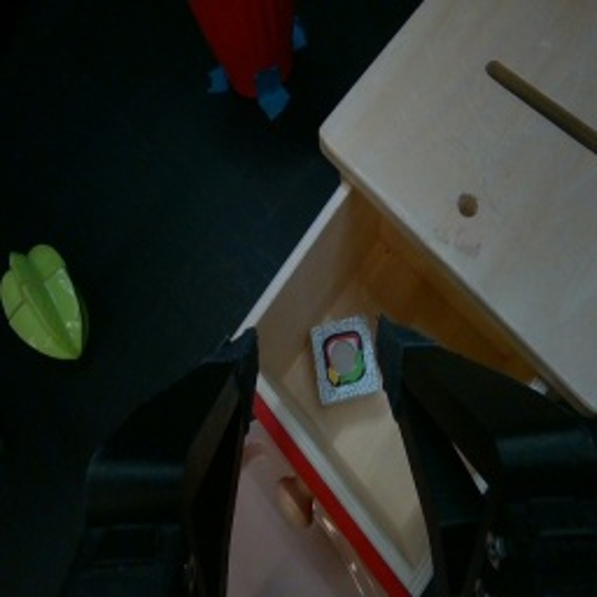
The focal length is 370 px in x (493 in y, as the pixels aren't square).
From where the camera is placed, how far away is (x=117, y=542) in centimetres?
6.9

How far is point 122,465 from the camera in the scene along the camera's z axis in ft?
0.235

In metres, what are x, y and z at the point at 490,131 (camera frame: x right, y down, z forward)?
(0.087, -0.057, 0.166)

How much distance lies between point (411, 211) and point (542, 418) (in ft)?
0.322

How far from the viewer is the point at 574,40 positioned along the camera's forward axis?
17.3 centimetres

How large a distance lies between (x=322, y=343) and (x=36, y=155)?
0.327 metres

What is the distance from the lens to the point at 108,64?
1.244 ft

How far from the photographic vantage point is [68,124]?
362mm

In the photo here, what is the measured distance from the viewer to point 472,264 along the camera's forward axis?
5.96 inches

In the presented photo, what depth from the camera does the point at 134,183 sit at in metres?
0.325

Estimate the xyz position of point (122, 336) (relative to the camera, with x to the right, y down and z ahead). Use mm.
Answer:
(-138, 23, 282)

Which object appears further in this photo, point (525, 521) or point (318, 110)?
point (318, 110)

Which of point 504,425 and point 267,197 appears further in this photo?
point 267,197

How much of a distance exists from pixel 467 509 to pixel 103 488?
93 millimetres

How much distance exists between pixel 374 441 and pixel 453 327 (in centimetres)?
7.7

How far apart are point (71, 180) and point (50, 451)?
0.606ft

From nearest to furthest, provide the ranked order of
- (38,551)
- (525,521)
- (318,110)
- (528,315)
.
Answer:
(525,521)
(528,315)
(38,551)
(318,110)

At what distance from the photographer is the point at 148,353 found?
275mm

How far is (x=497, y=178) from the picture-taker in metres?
0.160

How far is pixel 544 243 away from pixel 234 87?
27.1 centimetres

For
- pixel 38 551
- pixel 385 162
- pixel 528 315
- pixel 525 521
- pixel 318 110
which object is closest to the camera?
pixel 525 521

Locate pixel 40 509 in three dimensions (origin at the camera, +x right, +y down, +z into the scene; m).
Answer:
(-0.182, 0.112, 0.254)
